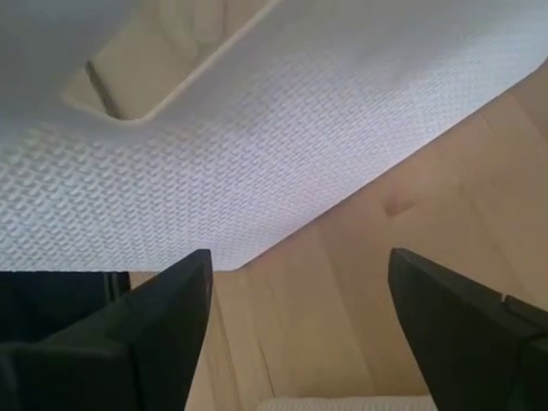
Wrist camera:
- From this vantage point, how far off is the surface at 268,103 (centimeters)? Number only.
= 13.3
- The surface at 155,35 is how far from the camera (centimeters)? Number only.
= 33.8
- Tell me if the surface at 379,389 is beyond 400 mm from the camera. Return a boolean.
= False
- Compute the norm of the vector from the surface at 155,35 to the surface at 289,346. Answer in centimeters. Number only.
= 29.1
